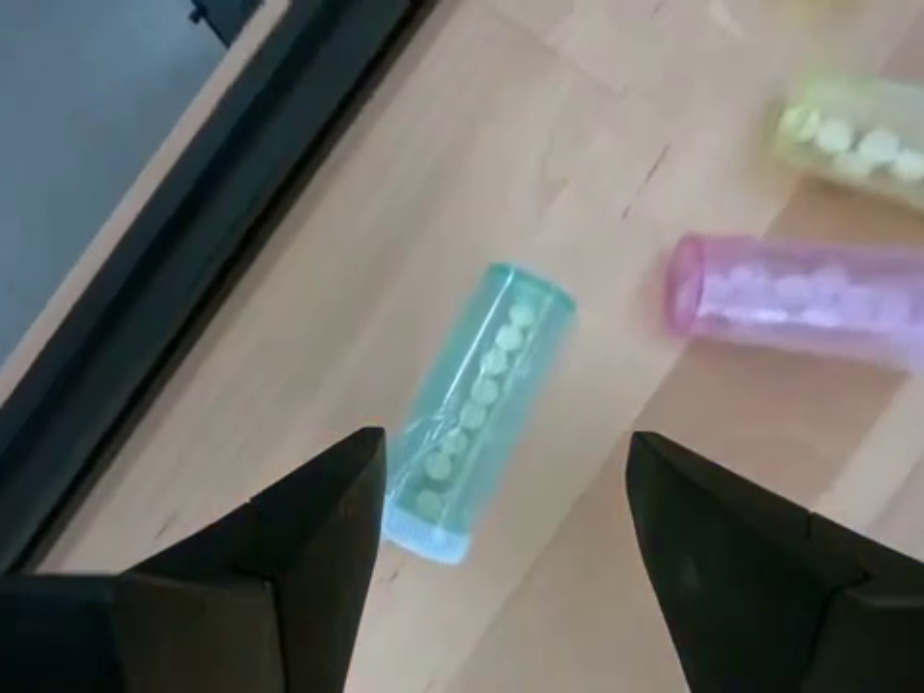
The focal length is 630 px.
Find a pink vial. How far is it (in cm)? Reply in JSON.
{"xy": [832, 305], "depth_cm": 13.2}
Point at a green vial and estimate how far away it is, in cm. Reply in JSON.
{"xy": [476, 409], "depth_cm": 14.4}
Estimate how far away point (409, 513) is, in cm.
14.2
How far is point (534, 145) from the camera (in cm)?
15.2
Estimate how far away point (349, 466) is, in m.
0.089
